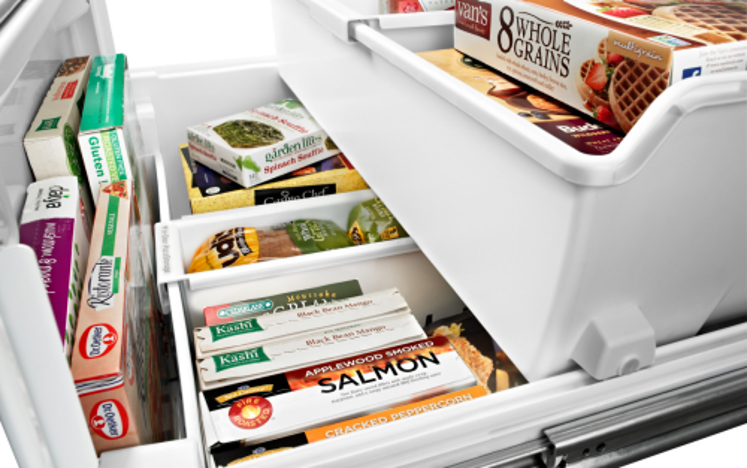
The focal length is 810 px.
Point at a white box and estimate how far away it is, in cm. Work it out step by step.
Pixel: (260, 142)
Opposite edges: (190, 150), (327, 136)
Span in pixels = √((327 − 190)² + (150 − 136)²) = 138 px
Real span ≈ 15.3 cm
Distance = focal length × real span / span in pixels = 810 × 15.3 / 138 = 89.8 cm
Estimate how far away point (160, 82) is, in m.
1.019
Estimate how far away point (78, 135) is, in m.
0.684
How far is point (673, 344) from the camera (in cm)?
55.7
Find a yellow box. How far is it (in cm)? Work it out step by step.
Pixel: (269, 192)
Opposite edges: (187, 189), (365, 181)
Span in pixels = √((365 − 187)² + (189 − 181)²) = 178 px
Real span ≈ 19.4 cm
Distance = focal length × real span / span in pixels = 810 × 19.4 / 178 = 88.3 cm
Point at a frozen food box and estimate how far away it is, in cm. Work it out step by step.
Pixel: (341, 428)
Opposite edges: (212, 458), (484, 389)
Span in pixels = √((484 − 212)² + (458 − 389)²) = 281 px
Real span ≈ 19.8 cm
Distance = focal length × real span / span in pixels = 810 × 19.8 / 281 = 57.1 cm
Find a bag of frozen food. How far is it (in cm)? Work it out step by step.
Pixel: (268, 244)
Opposite edges: (193, 257), (344, 232)
Span in pixels = √((344 − 193)² + (257 − 232)²) = 153 px
Real span ≈ 15.0 cm
Distance = focal length × real span / span in pixels = 810 × 15.0 / 153 = 79.4 cm
